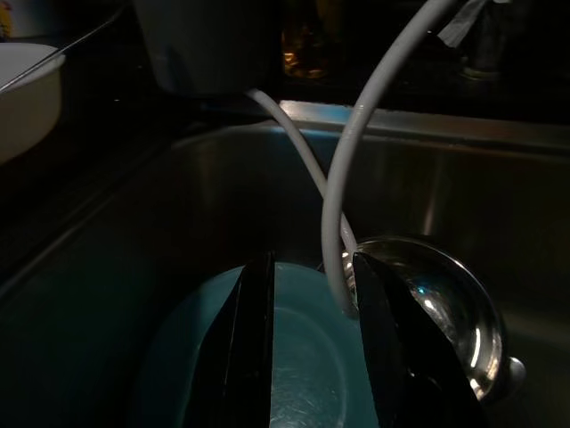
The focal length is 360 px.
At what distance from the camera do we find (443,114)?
29.7 centimetres

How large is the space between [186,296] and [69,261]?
146 mm

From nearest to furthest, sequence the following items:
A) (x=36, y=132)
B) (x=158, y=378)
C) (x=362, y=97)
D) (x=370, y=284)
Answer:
1. (x=370, y=284)
2. (x=362, y=97)
3. (x=36, y=132)
4. (x=158, y=378)

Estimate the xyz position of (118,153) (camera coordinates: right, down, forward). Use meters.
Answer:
(-0.126, -0.043, 0.274)

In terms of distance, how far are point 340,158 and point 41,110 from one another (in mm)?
183

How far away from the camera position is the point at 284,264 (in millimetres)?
333

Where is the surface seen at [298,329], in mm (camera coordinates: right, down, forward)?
(13, 102, 308)

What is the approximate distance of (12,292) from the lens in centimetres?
20.2

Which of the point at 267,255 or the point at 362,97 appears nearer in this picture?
the point at 267,255

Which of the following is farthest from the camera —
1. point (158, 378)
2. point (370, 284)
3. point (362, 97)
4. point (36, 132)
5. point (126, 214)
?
point (158, 378)

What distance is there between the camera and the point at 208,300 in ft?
1.112

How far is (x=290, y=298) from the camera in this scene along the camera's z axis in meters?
0.319

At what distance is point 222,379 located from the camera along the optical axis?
65mm

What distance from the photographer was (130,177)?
0.907ft

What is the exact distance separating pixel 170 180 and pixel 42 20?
0.288 meters

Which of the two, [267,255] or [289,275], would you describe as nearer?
[267,255]

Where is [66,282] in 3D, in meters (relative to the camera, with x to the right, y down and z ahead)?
(-0.140, 0.046, 0.231)

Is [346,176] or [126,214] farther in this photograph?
[126,214]

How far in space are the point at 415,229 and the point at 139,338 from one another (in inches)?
10.59

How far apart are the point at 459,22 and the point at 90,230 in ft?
1.058

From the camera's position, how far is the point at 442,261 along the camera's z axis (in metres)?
0.337

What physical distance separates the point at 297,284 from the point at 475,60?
248mm

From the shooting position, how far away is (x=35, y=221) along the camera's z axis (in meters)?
0.218
